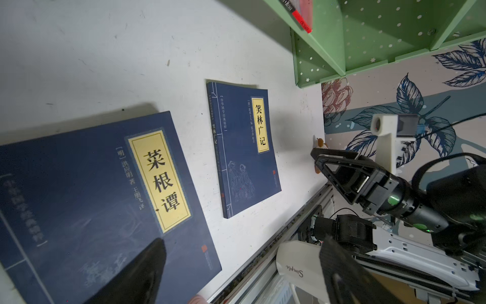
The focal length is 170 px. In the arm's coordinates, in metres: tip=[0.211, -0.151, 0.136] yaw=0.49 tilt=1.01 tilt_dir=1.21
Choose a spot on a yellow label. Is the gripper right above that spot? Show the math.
Yellow label: at (149, 145)
Going straight down, the gripper lands at: (150, 215)
Offset right in the image: about -0.006 m
Offset up in the image: about 0.062 m
Image right, in the arm's axes = (cos(yaw), sin(yaw)) = (cos(0.49), sin(0.49)) = (0.882, 0.471)
Image up, in the arm's axes = (-sin(yaw), cos(yaw)) = (-0.471, 0.882)
Move = offset right * image right + offset up * image up = -0.006 * (0.882, 0.471) + 0.062 * (-0.471, 0.882) = (-0.034, 0.052) m
New position = tip + move = (0.211, -0.151) + (-0.034, 0.052) = (0.177, -0.099) m
Distance to move = sqrt((-0.034)^2 + 0.052^2) = 0.062 m
Lined up (within 0.02 m)? 0.062 >= 0.02, so no
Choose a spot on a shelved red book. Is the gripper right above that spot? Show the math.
Shelved red book: at (304, 14)
Going straight down, the gripper lands at: (150, 215)
Offset right in the image: about 0.085 m
Offset up in the image: about 0.188 m
Image right, in the arm's axes = (cos(yaw), sin(yaw)) = (cos(0.49), sin(0.49)) = (0.882, 0.471)
Image up, in the arm's axes = (-sin(yaw), cos(yaw)) = (-0.471, 0.882)
Move = offset right * image right + offset up * image up = 0.085 * (0.882, 0.471) + 0.188 * (-0.471, 0.882) = (-0.014, 0.206) m
New position = tip + move = (0.211, -0.151) + (-0.014, 0.206) = (0.197, 0.055) m
Distance to move = sqrt((-0.014)^2 + 0.206^2) = 0.206 m
Lined up (within 0.02 m)? 0.206 >= 0.02, so no
